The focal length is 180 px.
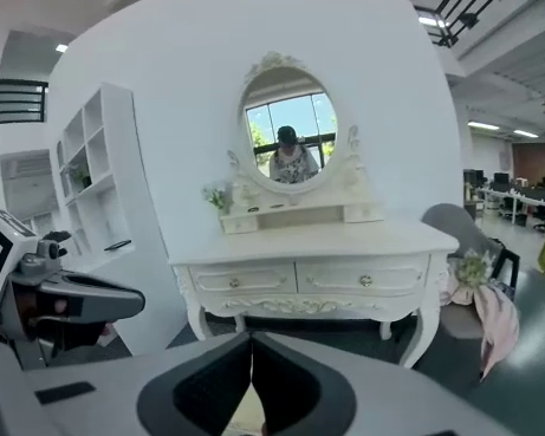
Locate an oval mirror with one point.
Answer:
(287,137)

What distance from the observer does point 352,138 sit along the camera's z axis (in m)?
0.73

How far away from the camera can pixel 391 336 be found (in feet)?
2.81

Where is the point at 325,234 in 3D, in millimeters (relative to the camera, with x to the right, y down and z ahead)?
(186, 55, 617)

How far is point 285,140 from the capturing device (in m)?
0.81

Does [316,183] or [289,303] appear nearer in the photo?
[289,303]

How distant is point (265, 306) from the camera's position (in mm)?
531

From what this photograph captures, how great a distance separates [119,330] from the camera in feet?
2.44

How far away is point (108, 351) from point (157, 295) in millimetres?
790

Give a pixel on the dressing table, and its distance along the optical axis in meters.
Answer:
[307, 264], 0.489 meters

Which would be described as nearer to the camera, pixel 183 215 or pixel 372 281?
pixel 372 281

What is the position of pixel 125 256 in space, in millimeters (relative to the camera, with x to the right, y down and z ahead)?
(-910, 223, 873)

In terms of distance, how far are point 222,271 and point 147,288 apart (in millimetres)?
889

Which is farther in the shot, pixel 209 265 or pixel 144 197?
pixel 144 197

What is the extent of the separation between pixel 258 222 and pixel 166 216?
70.1 centimetres

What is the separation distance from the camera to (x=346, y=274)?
0.46m

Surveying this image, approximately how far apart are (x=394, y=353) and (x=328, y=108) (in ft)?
4.34

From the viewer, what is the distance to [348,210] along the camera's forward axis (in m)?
0.71

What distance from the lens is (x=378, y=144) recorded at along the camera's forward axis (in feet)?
2.34
